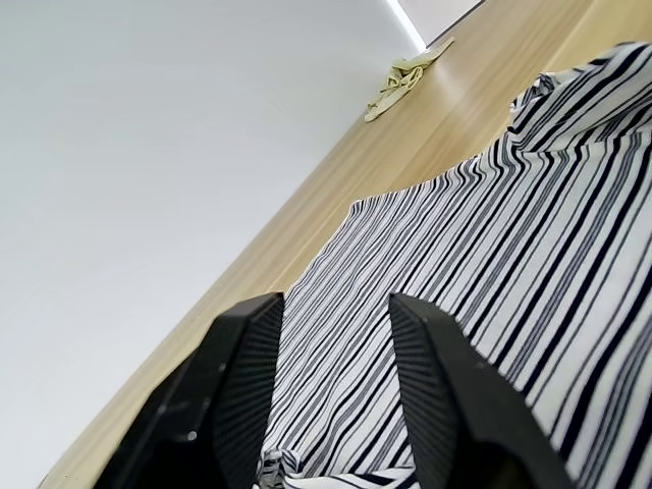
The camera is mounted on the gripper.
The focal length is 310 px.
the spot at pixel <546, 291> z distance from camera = 5.9 inches
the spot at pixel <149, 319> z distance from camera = 24.9 inches
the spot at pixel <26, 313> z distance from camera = 21.1 inches
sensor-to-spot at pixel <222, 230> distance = 27.1 inches
